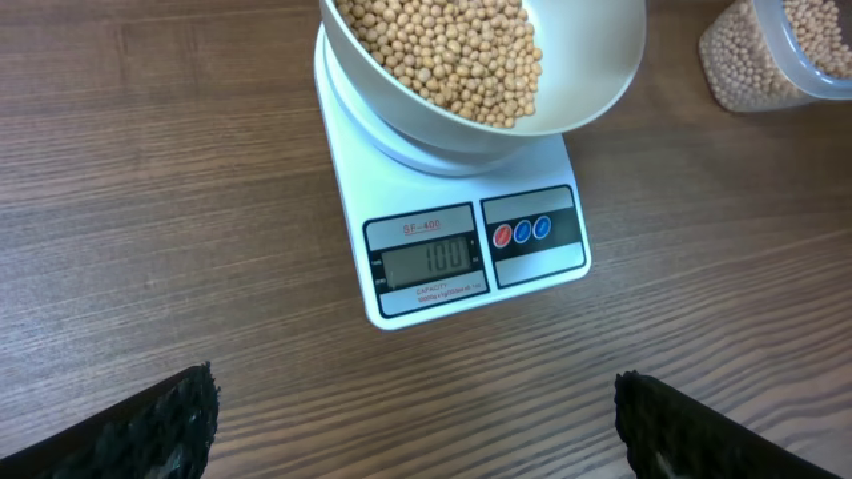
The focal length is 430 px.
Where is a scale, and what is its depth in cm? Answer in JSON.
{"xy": [469, 238], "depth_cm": 25.7}
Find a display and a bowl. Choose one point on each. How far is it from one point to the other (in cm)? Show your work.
Display: at (433, 260), depth ~ 25.0 cm
Bowl: at (590, 31), depth ~ 24.3 cm
Gap across the image ~ 15.7 cm
Depth gap = 25.0 - 24.3 = 0.7 cm
Straight-line distance = sqrt(gap across the image**2 + depth gap**2) = sqrt(15.7**2 + 0.7**2) = 15.7 cm
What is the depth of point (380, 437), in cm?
24.0
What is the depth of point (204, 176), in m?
0.239
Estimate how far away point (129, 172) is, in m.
0.229
